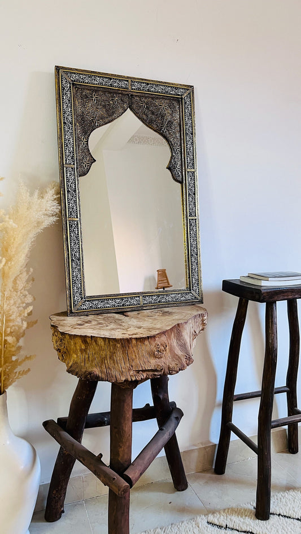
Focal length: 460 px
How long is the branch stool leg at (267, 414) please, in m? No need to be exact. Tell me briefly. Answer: At its longest, the branch stool leg at (267, 414) measures roughly 0.6 m.
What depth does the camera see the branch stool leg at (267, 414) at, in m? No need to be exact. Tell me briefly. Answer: The branch stool leg at (267, 414) has a depth from the camera of 1.4 m.
